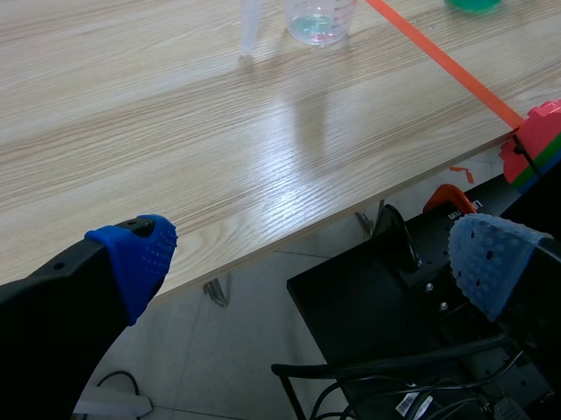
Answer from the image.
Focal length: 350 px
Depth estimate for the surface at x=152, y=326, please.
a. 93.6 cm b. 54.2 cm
a
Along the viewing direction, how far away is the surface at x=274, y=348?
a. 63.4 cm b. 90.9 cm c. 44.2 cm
b
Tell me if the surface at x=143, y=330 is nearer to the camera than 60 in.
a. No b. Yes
b
